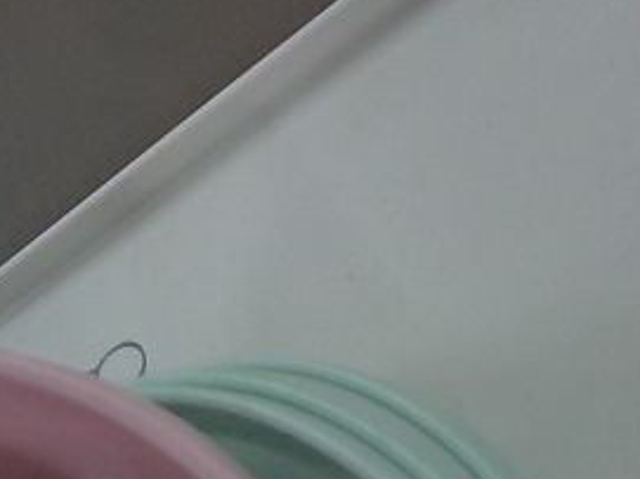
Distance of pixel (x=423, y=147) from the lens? 26.5 cm
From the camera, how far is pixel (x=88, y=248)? 30.9 cm
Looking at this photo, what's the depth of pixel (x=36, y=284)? 31.6 cm
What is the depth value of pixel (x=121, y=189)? 29.6 cm
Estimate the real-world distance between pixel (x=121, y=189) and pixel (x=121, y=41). 4.3 cm
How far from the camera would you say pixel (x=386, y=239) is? 27.0 cm
